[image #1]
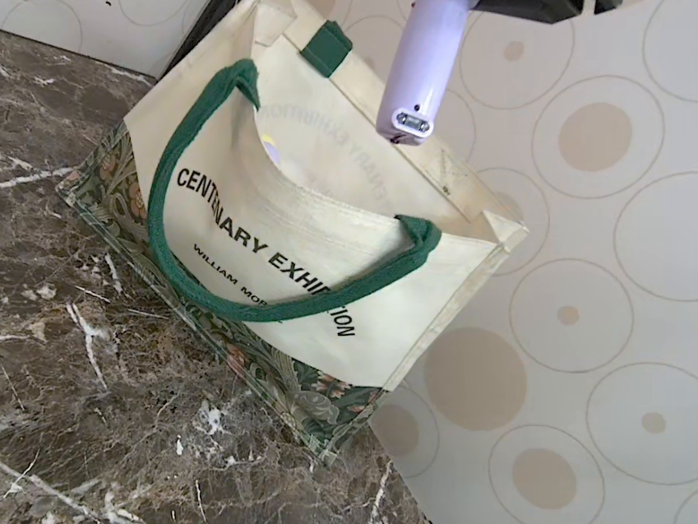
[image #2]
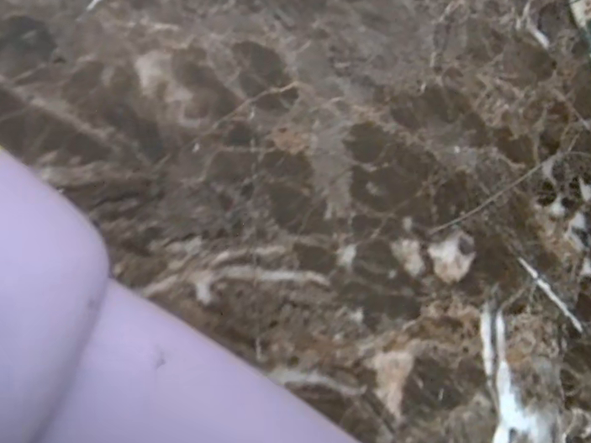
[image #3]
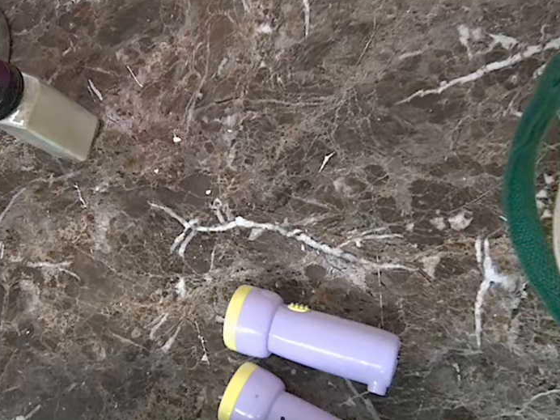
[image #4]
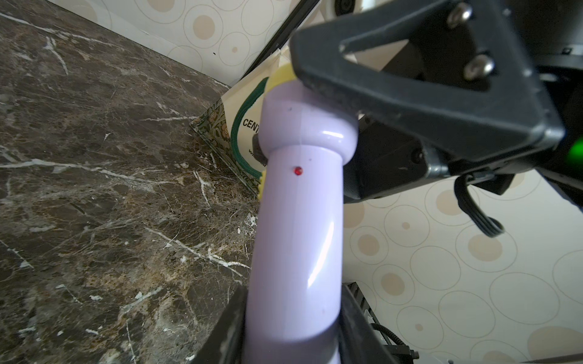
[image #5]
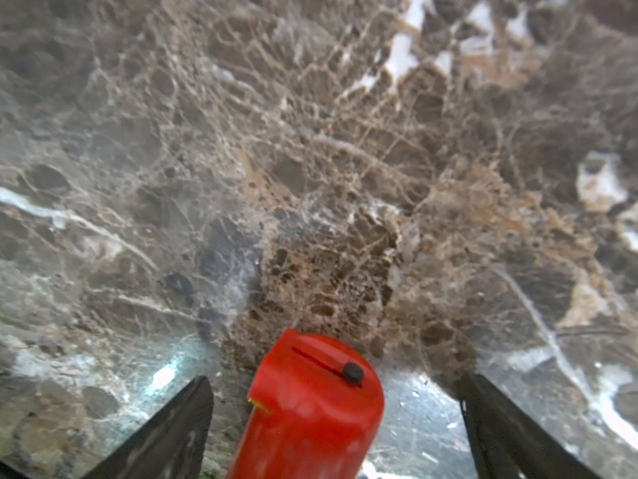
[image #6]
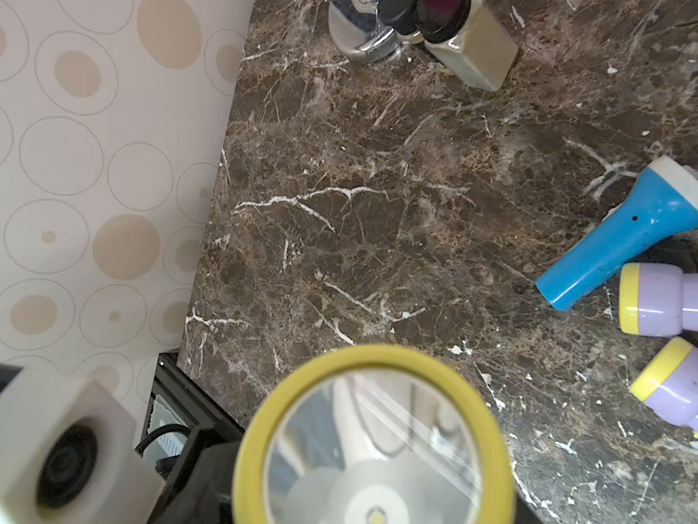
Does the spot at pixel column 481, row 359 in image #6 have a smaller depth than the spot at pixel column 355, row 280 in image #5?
No.

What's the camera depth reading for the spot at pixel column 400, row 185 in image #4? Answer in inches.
4.5 inches.

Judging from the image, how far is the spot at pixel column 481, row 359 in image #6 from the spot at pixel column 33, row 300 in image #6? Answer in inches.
24.8 inches.

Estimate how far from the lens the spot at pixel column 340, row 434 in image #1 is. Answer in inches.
19.9 inches.

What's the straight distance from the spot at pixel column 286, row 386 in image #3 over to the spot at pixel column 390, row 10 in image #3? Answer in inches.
11.3 inches.

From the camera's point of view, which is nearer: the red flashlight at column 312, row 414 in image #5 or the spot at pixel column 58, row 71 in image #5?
The red flashlight at column 312, row 414 in image #5.

